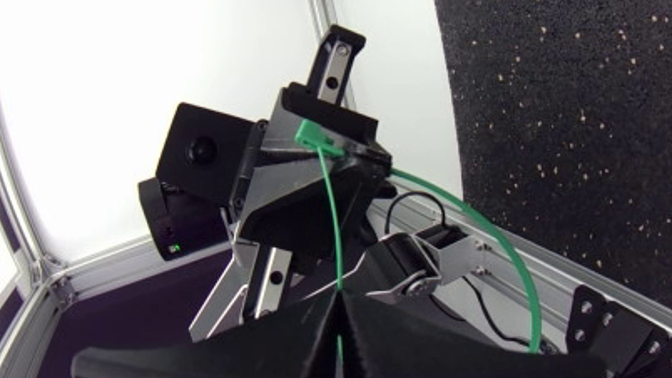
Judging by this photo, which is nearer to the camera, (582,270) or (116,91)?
(582,270)

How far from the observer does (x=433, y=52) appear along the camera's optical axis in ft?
1.619

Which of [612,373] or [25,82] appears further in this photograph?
[25,82]

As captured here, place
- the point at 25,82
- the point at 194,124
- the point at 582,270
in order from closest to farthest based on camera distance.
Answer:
the point at 194,124, the point at 582,270, the point at 25,82

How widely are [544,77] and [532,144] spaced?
3.05 inches

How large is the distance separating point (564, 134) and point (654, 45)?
137mm

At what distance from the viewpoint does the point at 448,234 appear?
0.497m

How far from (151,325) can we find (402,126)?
1.265 m

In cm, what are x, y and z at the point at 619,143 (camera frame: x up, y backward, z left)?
(4.1, -26.1, -24.5)

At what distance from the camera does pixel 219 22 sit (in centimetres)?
69.7

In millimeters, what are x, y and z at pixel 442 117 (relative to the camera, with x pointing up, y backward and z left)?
(103, -529, -153)

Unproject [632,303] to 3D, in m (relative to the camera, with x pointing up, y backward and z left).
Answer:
(-0.106, -0.264, -0.278)

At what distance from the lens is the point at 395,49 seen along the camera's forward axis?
57.9 cm

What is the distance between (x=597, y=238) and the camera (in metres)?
0.312

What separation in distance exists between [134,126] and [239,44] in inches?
10.70

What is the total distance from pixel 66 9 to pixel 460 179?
809mm

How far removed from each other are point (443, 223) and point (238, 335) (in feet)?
1.588

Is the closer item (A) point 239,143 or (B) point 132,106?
(A) point 239,143

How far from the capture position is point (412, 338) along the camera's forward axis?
0.063 m

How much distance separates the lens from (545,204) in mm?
373

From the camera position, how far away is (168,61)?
2.226 feet

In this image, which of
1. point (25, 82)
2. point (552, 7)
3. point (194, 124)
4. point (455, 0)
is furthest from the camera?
point (25, 82)

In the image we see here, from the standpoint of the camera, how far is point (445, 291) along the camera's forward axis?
2.218 feet
